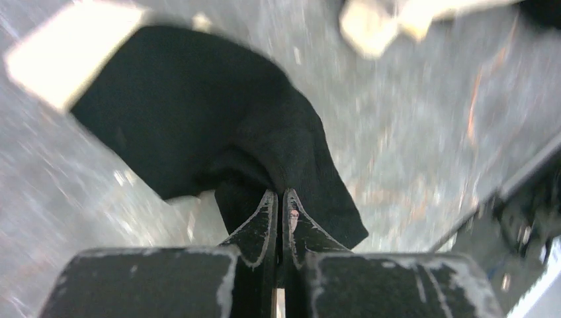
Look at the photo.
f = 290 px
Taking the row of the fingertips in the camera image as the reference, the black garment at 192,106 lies above it.
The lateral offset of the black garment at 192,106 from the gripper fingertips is 67 millimetres to the left.
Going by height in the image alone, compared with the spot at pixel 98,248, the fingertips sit higher.
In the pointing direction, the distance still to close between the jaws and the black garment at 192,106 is 87 millimetres.
